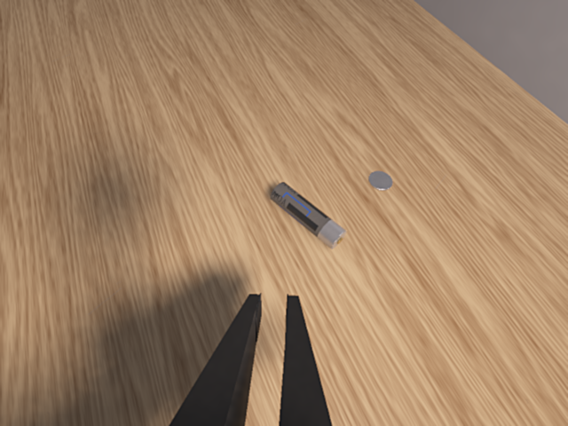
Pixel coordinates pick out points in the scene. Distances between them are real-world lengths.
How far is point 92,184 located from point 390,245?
0.810ft

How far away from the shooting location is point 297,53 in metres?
0.417

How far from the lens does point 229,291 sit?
24.4 cm

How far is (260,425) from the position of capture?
0.201 meters

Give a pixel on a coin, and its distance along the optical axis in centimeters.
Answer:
[380, 180], 31.1 centimeters

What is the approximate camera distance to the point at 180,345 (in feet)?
0.726

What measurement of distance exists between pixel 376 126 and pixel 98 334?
30.0 centimetres

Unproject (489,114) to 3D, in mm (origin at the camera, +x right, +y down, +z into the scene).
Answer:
(226, -109, 382)

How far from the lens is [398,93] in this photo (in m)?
0.389

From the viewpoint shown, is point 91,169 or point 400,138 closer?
point 91,169

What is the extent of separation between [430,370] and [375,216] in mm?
121

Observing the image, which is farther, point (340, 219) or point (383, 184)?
point (383, 184)

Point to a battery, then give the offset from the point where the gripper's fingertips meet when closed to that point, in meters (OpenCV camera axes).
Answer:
[308, 215], offset (0.023, -0.041, 0.102)

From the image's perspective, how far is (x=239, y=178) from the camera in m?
0.302

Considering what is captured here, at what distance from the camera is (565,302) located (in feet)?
0.859

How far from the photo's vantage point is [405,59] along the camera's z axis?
430mm

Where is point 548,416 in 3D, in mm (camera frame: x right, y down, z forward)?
(165, 127, 216)

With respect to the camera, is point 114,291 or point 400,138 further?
point 400,138

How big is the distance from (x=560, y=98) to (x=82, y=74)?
2.454 ft
